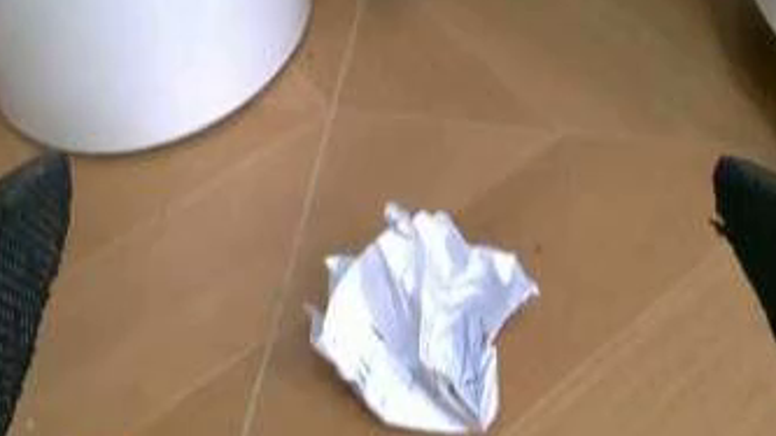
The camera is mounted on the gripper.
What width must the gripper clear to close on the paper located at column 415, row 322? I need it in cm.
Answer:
11.5 centimetres.
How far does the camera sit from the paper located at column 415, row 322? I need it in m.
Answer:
0.493 metres.
